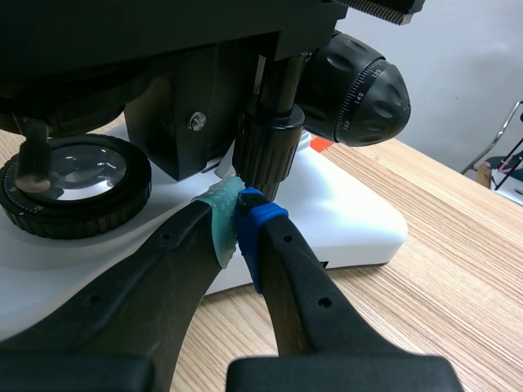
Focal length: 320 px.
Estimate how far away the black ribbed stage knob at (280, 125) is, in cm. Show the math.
Physical span: about 2.6 cm
Opposite edges: (243, 113), (302, 132)
Span in the image = sqrt((302 - 243)^2 + (132 - 113)^2) = 62 px
Distance from the camera = focal length * physical span / span in the image = 320 * 2.6 / 62 = 13.4 cm
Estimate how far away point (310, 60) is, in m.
0.153
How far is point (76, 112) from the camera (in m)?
0.079
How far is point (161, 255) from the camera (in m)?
0.081
